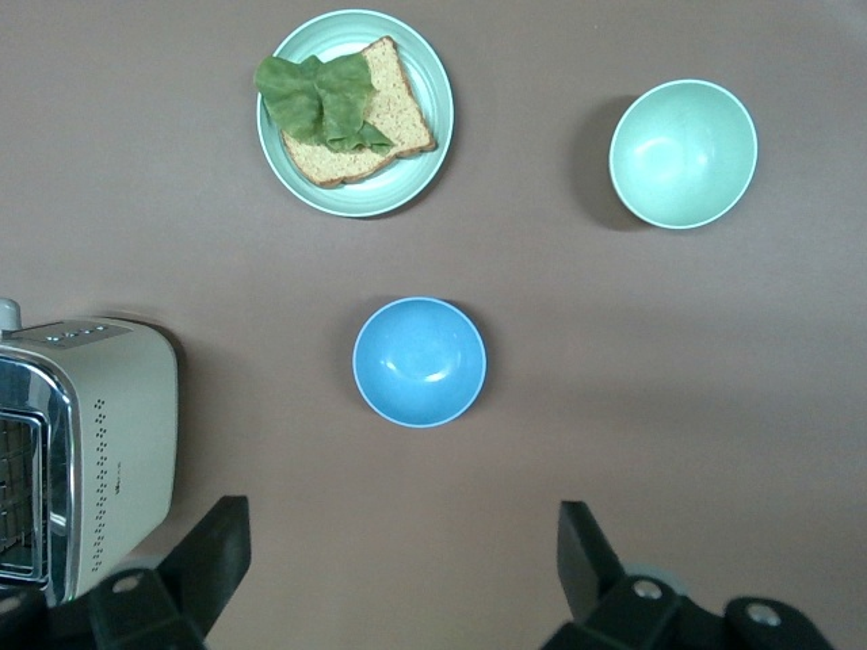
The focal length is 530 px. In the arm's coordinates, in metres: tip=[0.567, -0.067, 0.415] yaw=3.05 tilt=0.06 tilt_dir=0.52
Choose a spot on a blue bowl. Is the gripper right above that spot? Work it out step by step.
Blue bowl: at (420, 362)
Where the gripper would land: (447, 341)
Gap right in the picture ≈ -0.030 m
Gap up in the picture ≈ -0.024 m
Picture right, in the arm's axes = (cos(yaw), sin(yaw)) = (cos(3.05), sin(3.05)) = (-0.996, 0.091)
Picture up, in the arm's axes = (-sin(yaw), cos(yaw)) = (-0.091, -0.996)
Move = gap right × picture right + gap up × picture up = -0.030 × (-0.996, 0.091) + (-0.024) × (-0.091, -0.996) = (0.032, 0.021) m
Goal = tip + move = (0.567, -0.067) + (0.032, 0.021) = (0.599, -0.046) m
Distance to move = √(0.032² + 0.021²) = 0.038 m
Lined up (within 0.02 m)? 0.038 ≥ 0.02, so no
